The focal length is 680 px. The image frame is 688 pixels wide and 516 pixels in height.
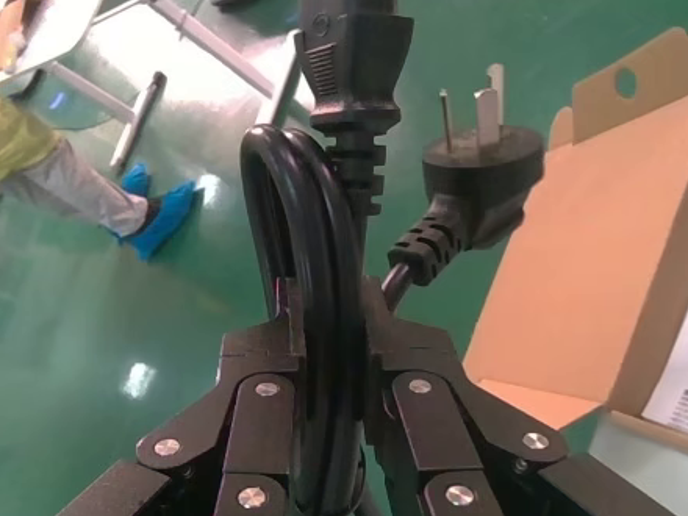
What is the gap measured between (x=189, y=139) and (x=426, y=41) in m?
1.071

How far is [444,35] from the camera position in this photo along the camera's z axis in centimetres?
185.8

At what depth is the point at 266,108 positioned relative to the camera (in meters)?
2.295

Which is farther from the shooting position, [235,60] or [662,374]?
[235,60]

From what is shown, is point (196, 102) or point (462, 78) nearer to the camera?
point (462, 78)

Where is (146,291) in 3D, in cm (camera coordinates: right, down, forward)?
(-70.4, 12.0, 236.8)

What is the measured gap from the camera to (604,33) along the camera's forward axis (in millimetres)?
1551

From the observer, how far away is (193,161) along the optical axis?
8.237 feet

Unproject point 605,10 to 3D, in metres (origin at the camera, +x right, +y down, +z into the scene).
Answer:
(0.570, -0.542, 1.571)

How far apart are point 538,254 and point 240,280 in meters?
1.542

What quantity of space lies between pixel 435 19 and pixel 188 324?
1.165m

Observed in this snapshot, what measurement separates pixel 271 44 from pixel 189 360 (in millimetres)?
1131

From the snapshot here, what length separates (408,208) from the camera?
169.7cm

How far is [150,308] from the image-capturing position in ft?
7.588

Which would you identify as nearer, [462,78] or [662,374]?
[662,374]

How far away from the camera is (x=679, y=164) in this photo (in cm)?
48.5

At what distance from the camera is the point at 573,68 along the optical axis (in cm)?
156.9
